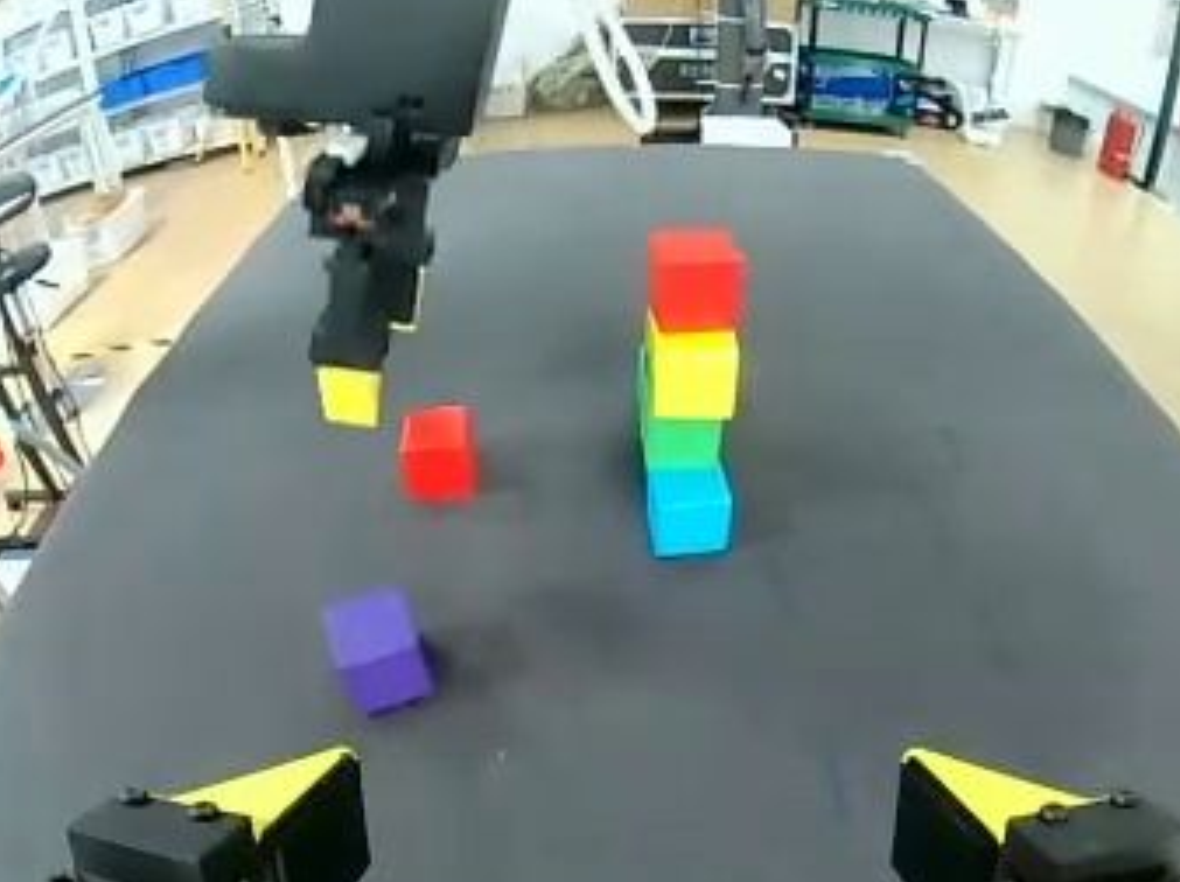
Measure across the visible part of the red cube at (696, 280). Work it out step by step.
Physical size ≈ 3.4 cm
Edge pixels: (649, 280), (744, 280)
Size in the image = 744 - 649 = 95 px
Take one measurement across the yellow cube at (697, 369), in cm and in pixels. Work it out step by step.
Physical size ≈ 3.2 cm
Edge pixels: (649, 369), (737, 369)
Size in the image = 737 - 649 = 88 px
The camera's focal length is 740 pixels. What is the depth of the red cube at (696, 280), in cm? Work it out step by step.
Distance = focal length * physical size / size in the image = 740 * 3.4 / 95 = 26.5 cm
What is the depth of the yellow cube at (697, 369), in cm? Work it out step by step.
Distance = focal length * physical size / size in the image = 740 * 3.2 / 88 = 26.9 cm
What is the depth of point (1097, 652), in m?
0.27
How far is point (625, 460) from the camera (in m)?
0.35
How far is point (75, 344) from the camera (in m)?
2.02
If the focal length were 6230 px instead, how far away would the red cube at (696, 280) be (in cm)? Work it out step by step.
Distance = focal length * physical size / size in the image = 6230 * 3.4 / 95 = 223.0 cm
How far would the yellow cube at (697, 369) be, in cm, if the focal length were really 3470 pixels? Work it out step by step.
Distance = focal length * physical size / size in the image = 3470 * 3.2 / 88 = 126.2 cm
